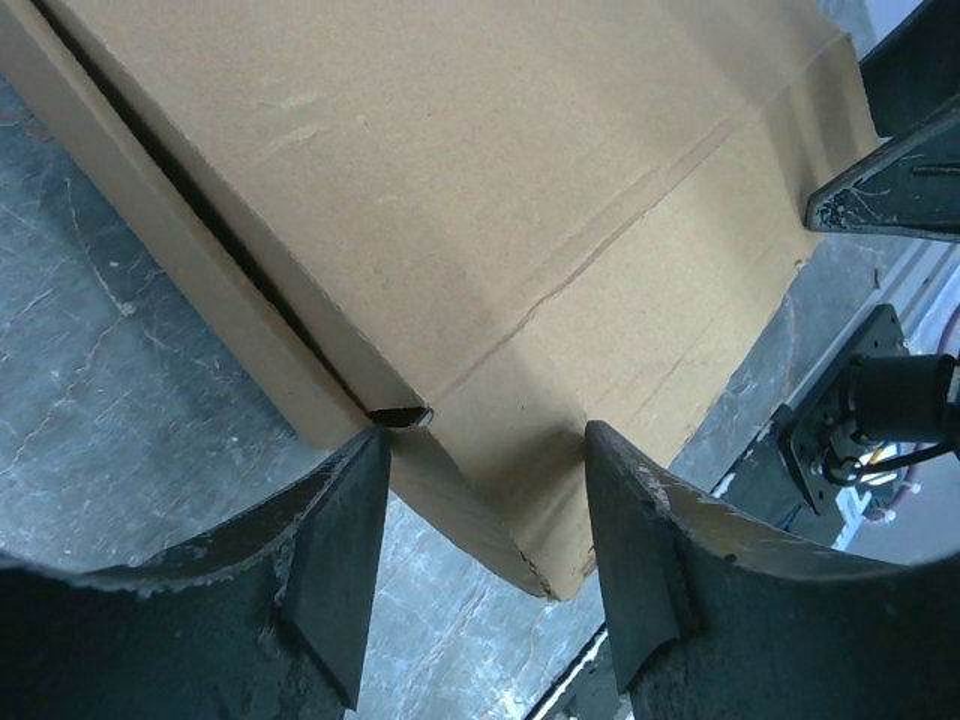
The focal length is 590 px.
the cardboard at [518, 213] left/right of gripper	right
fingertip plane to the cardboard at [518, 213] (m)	0.042
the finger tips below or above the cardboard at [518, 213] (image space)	below
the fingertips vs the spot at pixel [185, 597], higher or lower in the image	higher
